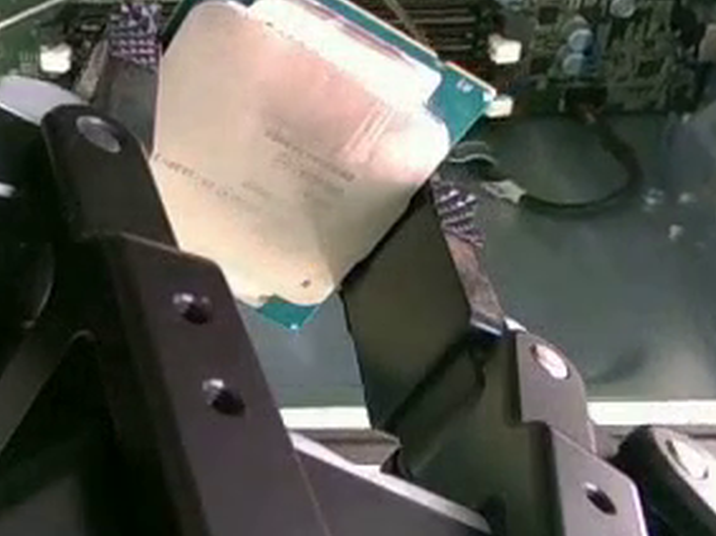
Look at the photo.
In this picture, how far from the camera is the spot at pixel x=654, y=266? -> 30.4 centimeters
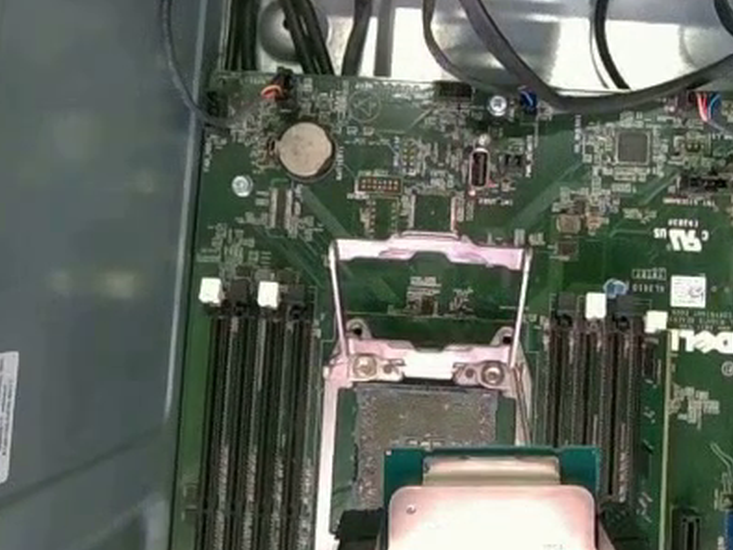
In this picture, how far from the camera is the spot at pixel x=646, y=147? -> 26.6 centimeters
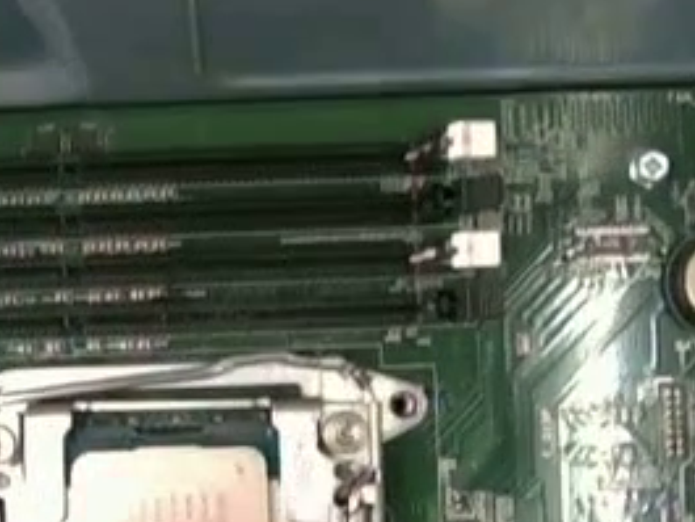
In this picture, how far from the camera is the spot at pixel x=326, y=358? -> 20.9 centimeters
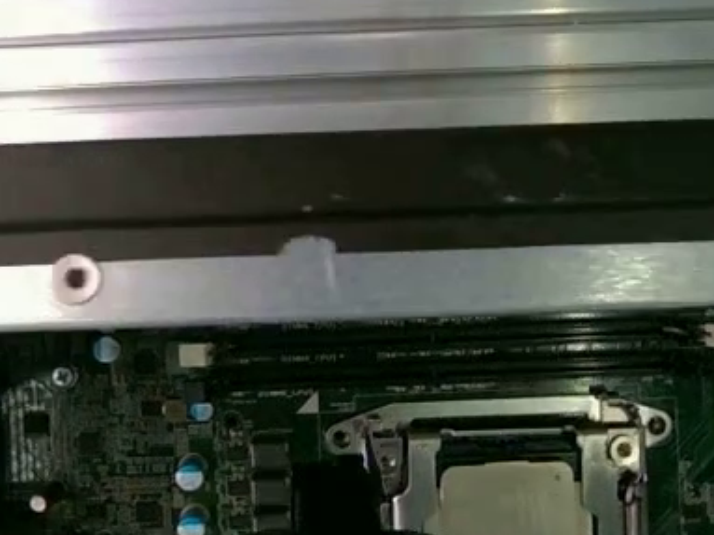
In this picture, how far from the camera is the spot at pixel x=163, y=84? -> 24.5 centimeters
